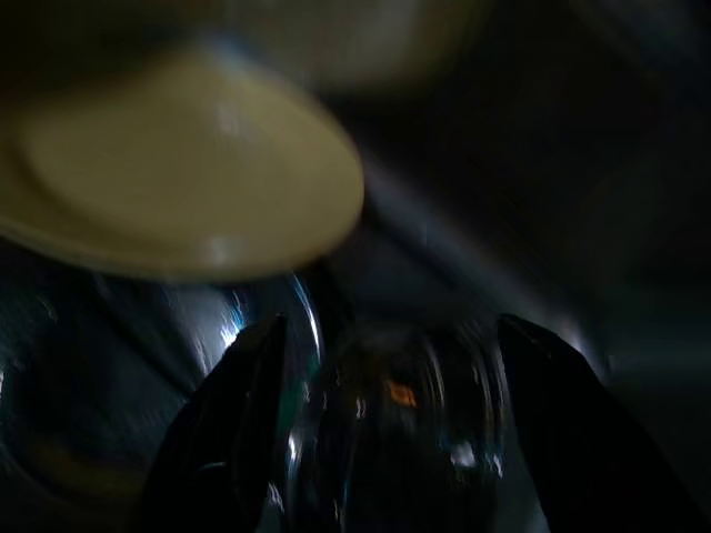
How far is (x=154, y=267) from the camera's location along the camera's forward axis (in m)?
0.185

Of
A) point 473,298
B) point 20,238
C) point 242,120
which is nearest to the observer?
point 20,238

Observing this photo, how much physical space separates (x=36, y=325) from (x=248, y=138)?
15.5 centimetres

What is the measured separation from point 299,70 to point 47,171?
0.160 metres

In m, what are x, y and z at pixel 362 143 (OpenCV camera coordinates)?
(0.004, -0.082, 0.324)

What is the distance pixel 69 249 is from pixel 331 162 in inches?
6.38

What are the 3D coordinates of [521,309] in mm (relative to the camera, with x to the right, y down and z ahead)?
(134, 42, 363)

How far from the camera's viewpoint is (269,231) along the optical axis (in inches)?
9.27

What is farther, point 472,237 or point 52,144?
point 472,237

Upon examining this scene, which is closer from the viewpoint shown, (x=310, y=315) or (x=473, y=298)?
(x=310, y=315)

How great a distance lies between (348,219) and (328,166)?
48mm

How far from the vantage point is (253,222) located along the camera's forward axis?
237 millimetres

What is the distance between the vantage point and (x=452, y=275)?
1.211ft

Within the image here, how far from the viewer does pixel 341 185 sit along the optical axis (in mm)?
276

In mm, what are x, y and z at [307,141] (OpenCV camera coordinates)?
(-33, -76, 294)

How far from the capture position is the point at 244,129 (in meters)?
0.284

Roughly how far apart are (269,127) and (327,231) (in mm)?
94

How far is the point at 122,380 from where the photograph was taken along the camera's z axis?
0.244 m

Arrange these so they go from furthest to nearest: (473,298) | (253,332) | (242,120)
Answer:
(473,298) → (242,120) → (253,332)

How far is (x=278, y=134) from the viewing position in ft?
0.951

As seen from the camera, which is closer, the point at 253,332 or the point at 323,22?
the point at 253,332

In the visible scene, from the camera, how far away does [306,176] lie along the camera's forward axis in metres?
0.273
